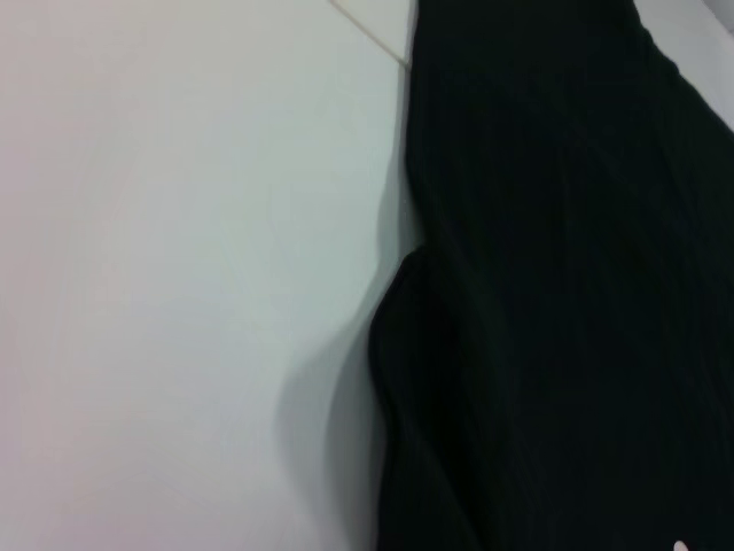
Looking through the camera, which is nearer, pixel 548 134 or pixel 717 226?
pixel 548 134

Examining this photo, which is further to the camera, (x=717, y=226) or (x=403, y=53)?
(x=717, y=226)

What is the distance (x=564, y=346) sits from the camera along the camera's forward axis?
31.0 cm

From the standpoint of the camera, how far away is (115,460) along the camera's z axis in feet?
0.536

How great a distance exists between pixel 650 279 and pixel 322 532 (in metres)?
0.280

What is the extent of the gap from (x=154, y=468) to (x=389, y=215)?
136mm

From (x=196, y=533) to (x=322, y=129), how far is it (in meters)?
0.152

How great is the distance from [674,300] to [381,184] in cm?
22.8

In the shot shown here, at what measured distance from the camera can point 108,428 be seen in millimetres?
165

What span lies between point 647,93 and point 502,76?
19.9cm

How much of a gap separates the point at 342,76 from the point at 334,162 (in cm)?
4.6

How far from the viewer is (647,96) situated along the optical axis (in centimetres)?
51.8

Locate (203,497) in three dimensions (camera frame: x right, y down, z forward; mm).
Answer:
(-39, 54, 174)

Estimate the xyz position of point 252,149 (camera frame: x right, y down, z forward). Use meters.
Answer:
(-0.036, -0.043, 0.234)

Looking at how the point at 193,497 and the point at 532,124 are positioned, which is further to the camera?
the point at 532,124

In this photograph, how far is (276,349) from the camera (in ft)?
0.679

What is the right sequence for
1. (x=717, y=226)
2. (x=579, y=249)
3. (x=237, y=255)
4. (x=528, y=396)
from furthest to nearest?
(x=717, y=226) → (x=579, y=249) → (x=528, y=396) → (x=237, y=255)

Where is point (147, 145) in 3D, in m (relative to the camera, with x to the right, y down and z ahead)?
(-0.062, -0.039, 0.206)

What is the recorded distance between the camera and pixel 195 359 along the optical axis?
18.8cm

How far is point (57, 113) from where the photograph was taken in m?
0.190

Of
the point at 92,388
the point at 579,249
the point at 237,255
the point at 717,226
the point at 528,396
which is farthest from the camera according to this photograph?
the point at 717,226

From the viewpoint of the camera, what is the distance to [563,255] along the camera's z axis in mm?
344

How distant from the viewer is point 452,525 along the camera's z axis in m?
0.214
